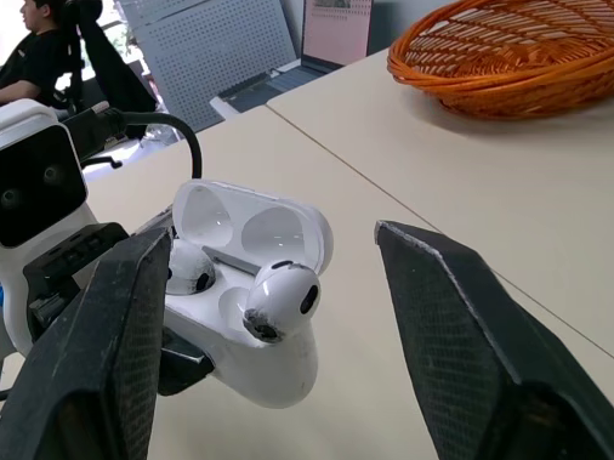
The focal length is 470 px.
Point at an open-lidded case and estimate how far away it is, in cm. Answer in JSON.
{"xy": [248, 228], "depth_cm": 14.9}
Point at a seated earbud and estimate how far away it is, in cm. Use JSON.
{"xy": [282, 301], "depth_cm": 12.1}
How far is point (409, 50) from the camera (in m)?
0.613
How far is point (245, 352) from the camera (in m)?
0.133
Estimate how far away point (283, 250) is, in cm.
14.4
